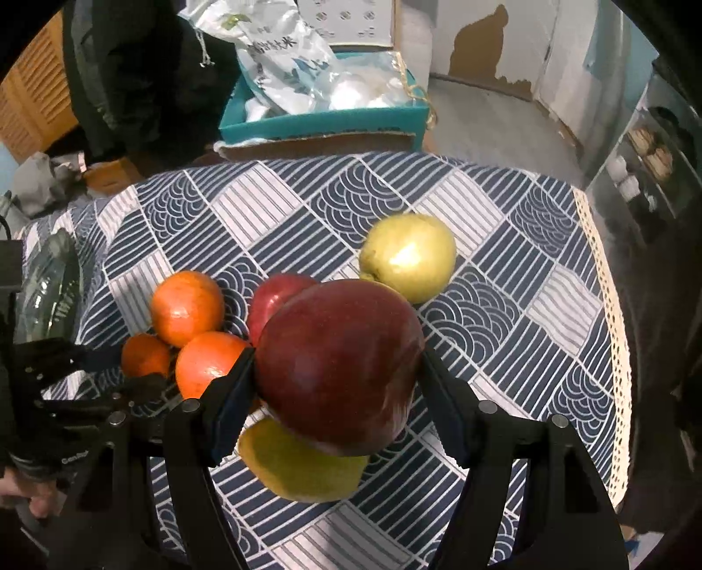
**Question:** What is the depth value of the spot at pixel (284, 206)?
**Answer:** Approximately 25.8 cm

**Question:** What is the depth value of the spot at pixel (390, 99)?
**Answer:** Approximately 37.2 cm

**Question:** What is the depth value of the spot at pixel (181, 86)?
**Answer:** Approximately 41.0 cm

**Question:** What is the depth value of the spot at pixel (338, 176)?
**Answer:** Approximately 25.6 cm

**Question:** What is the depth value of the spot at pixel (236, 476)?
**Answer:** Approximately 15.8 cm

**Question:** What is the depth value of the spot at pixel (306, 87)?
**Answer:** Approximately 38.8 cm

**Question:** depth of the spot at pixel (349, 250)
**Answer:** Approximately 24.4 cm

